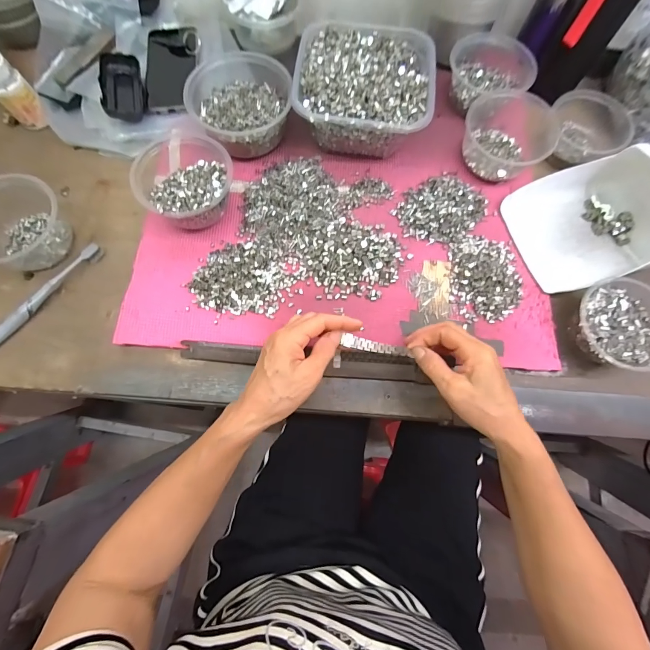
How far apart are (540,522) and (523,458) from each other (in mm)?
58

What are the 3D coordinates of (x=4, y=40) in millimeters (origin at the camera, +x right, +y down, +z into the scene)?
(-480, -426, 504)

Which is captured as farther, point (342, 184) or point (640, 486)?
point (640, 486)

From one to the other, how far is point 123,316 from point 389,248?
1.103 feet

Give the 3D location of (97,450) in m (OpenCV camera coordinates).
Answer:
(-0.677, 0.372, 0.999)

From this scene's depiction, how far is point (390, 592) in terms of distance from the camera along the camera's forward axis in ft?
1.255

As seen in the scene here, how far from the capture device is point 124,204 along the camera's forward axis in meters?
0.456

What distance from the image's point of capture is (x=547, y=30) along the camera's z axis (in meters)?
0.496

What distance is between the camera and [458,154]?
18.67 inches

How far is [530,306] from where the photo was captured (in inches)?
16.50

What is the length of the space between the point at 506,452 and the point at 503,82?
0.492 m

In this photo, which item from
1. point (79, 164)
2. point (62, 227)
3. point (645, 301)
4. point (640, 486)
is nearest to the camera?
point (645, 301)

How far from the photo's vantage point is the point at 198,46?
0.514m

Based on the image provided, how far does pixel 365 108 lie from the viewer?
1.353 feet

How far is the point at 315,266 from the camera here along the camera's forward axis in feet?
1.394

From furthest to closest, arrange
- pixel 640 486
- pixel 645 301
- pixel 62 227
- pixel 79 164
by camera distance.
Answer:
pixel 640 486, pixel 79 164, pixel 62 227, pixel 645 301

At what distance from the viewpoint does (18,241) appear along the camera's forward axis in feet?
1.394

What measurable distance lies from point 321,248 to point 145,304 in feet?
0.745

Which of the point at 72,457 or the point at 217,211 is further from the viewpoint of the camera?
the point at 72,457

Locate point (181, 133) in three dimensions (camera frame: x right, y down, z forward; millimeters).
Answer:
(-204, -273, 479)

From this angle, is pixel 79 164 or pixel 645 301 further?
pixel 79 164

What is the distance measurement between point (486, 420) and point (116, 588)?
341mm

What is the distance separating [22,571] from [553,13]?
1.017 metres
